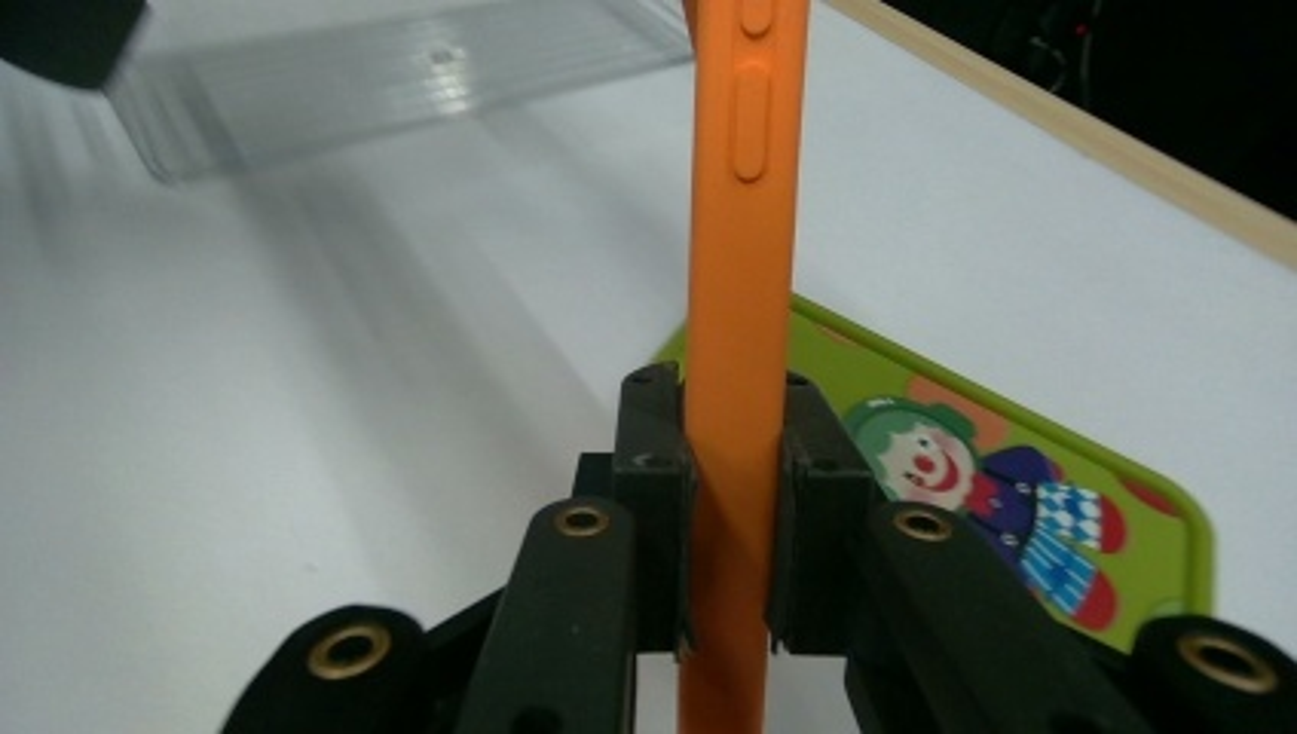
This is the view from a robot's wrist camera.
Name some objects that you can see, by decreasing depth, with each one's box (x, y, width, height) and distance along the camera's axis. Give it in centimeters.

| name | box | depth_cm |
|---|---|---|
| clear plastic tray | [107, 0, 584, 180] | 26.0 |
| green clown picture board | [789, 297, 422, 354] | 17.0 |

